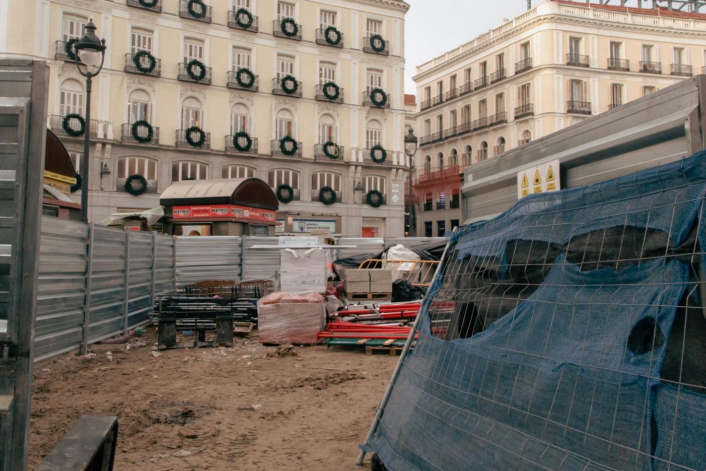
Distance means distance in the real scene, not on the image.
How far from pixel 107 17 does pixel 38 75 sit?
3422 centimetres

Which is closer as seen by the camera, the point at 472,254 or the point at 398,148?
the point at 472,254

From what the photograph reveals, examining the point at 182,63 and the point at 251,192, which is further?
the point at 182,63

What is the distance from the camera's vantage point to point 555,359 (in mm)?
3012

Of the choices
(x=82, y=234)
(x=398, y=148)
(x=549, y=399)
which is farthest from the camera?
(x=398, y=148)

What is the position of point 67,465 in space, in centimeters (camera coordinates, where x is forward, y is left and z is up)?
(174, 76, -61)

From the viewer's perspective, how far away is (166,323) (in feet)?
38.6

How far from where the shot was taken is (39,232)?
262 centimetres

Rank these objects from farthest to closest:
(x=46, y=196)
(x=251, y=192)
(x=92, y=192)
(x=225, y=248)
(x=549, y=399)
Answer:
(x=92, y=192) > (x=251, y=192) > (x=225, y=248) > (x=46, y=196) > (x=549, y=399)

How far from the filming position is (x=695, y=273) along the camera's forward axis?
253cm

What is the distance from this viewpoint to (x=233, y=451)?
577 centimetres

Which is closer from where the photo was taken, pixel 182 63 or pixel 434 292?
pixel 434 292

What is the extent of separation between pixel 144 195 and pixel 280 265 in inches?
736

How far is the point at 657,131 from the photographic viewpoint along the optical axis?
389 centimetres

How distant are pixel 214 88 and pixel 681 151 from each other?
115 ft

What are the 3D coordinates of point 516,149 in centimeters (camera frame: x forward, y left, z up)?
(669, -167, 89)

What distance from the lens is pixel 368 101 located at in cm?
4048

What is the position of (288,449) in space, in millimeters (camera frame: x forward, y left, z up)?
(5832, 577, -1881)

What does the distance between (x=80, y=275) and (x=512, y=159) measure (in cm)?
704

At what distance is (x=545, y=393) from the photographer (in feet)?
9.80

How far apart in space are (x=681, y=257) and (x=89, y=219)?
35337 mm

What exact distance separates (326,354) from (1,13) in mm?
27969

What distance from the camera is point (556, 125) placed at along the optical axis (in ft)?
148
